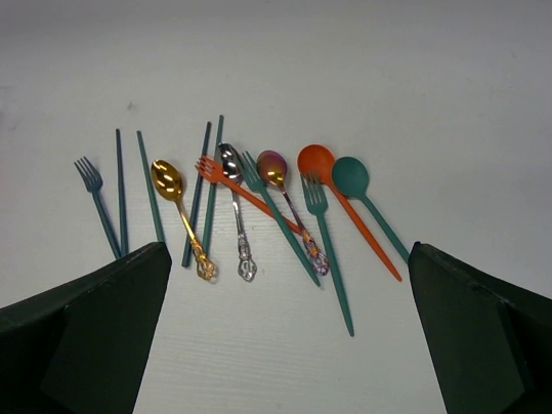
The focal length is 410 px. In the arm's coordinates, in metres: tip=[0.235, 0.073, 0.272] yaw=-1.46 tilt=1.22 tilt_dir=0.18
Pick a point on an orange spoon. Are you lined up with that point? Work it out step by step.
Orange spoon: at (315, 158)
Going straight down, the gripper lands at: (346, 312)
Offset right in the image ≈ -0.025 m
Offset up in the image ≈ 0.167 m
Image right, in the arm's axes = (cos(yaw), sin(yaw)) = (cos(-1.46), sin(-1.46)) = (0.111, -0.994)
Image up, in the arm's axes = (-sin(yaw), cos(yaw)) = (0.994, 0.111)
Move = offset right × image right + offset up × image up = -0.025 × (0.111, -0.994) + 0.167 × (0.994, 0.111) = (0.163, 0.043) m
Target = tip + move = (0.235, 0.073) + (0.163, 0.043) = (0.398, 0.116) m
Distance to move = √(0.163² + 0.043²) = 0.169 m
Lined up (within 0.02 m)? 0.169 ≥ 0.02, so no
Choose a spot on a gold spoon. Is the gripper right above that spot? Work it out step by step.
Gold spoon: at (168, 180)
Going straight down, the gripper lands at: (346, 312)
Offset right in the image ≈ -0.201 m
Offset up in the image ≈ 0.153 m
Image right, in the arm's axes = (cos(yaw), sin(yaw)) = (cos(-1.46), sin(-1.46)) = (0.111, -0.994)
Image up, in the arm's axes = (-sin(yaw), cos(yaw)) = (0.994, 0.111)
Move = offset right × image right + offset up × image up = -0.201 × (0.111, -0.994) + 0.153 × (0.994, 0.111) = (0.130, 0.217) m
Target = tip + move = (0.235, 0.073) + (0.130, 0.217) = (0.365, 0.290) m
Distance to move = √(0.130² + 0.217²) = 0.253 m
Lined up (within 0.02 m)? 0.253 ≥ 0.02, so no
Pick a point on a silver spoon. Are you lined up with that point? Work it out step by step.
Silver spoon: at (247, 268)
Going straight down, the gripper lands at: (346, 312)
Offset right in the image ≈ -0.104 m
Offset up in the image ≈ 0.048 m
Image right, in the arm's axes = (cos(yaw), sin(yaw)) = (cos(-1.46), sin(-1.46)) = (0.111, -0.994)
Image up, in the arm's axes = (-sin(yaw), cos(yaw)) = (0.994, 0.111)
Move = offset right × image right + offset up × image up = -0.104 × (0.111, -0.994) + 0.048 × (0.994, 0.111) = (0.036, 0.109) m
Target = tip + move = (0.235, 0.073) + (0.036, 0.109) = (0.271, 0.182) m
Distance to move = √(0.036² + 0.109²) = 0.115 m
Lined up (within 0.02 m)? 0.115 ≥ 0.02, so no
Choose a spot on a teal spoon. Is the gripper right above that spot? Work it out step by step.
Teal spoon: at (349, 175)
Going straight down, the gripper lands at: (346, 312)
Offset right in the image ≈ 0.012 m
Offset up in the image ≈ 0.144 m
Image right, in the arm's axes = (cos(yaw), sin(yaw)) = (cos(-1.46), sin(-1.46)) = (0.111, -0.994)
Image up, in the arm's axes = (-sin(yaw), cos(yaw)) = (0.994, 0.111)
Move = offset right × image right + offset up × image up = 0.012 × (0.111, -0.994) + 0.144 × (0.994, 0.111) = (0.144, 0.004) m
Target = tip + move = (0.235, 0.073) + (0.144, 0.004) = (0.379, 0.077) m
Distance to move = √(0.144² + 0.004²) = 0.144 m
Lined up (within 0.02 m)? 0.144 ≥ 0.02, so no
